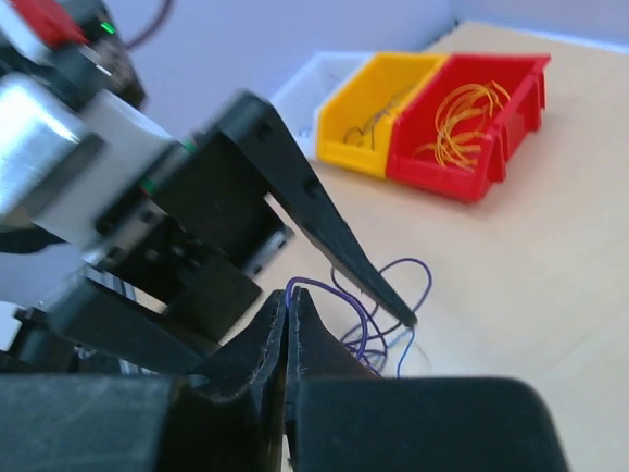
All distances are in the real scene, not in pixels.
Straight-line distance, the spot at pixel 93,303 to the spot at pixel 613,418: 13.7 inches.
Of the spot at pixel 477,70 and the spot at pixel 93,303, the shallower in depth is the spot at pixel 93,303.
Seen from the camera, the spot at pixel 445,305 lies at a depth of 16.3 inches.
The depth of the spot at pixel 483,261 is 16.9 inches.
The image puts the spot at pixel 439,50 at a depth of 28.5 inches.
